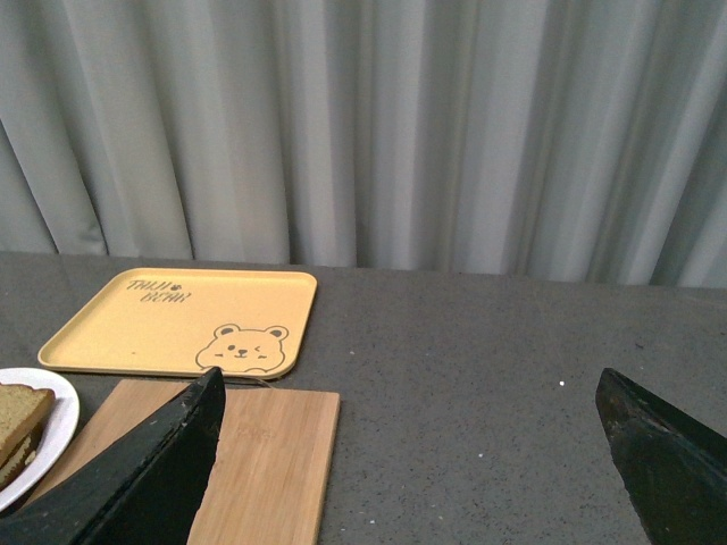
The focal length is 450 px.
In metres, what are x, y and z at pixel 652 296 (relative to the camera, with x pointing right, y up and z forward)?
(0.421, -0.028, 0.655)

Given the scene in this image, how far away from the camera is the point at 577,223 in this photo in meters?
0.66

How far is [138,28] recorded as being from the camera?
57.3cm

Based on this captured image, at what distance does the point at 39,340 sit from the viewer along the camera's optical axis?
0.57 metres

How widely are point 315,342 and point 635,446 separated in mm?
491

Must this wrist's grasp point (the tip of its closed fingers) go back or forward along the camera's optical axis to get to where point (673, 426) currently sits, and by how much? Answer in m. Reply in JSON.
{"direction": "back", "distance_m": 0.022}

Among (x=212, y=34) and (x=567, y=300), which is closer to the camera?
(x=212, y=34)

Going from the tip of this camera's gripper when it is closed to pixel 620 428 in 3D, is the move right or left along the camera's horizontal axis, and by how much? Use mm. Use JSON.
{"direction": "right", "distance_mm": 44}

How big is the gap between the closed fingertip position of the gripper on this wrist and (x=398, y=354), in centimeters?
44.7

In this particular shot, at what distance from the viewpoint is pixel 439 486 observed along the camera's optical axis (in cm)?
38.9

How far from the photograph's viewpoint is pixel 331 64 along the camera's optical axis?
1.912 feet

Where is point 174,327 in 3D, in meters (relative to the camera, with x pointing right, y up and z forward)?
(-0.248, -0.065, 0.590)

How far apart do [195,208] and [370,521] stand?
54.0 centimetres

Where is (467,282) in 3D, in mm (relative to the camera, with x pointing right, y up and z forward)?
(158, -6, 693)

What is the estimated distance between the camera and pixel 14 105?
2.023 feet

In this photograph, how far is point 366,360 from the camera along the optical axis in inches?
21.00

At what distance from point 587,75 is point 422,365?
1.423 ft

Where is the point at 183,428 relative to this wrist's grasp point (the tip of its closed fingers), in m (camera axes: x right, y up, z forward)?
(-0.040, -0.004, -0.021)

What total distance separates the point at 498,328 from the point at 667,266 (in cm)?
32.9

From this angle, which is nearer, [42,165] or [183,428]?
[183,428]

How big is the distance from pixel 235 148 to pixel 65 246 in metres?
0.36

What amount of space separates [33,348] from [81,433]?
0.20 metres

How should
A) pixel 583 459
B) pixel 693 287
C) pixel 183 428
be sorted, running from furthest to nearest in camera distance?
pixel 693 287
pixel 583 459
pixel 183 428

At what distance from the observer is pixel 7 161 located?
68.1 centimetres

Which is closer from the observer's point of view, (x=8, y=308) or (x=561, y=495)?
(x=561, y=495)

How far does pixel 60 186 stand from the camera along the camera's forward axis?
2.258 ft

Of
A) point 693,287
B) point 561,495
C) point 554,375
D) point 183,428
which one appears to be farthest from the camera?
point 693,287
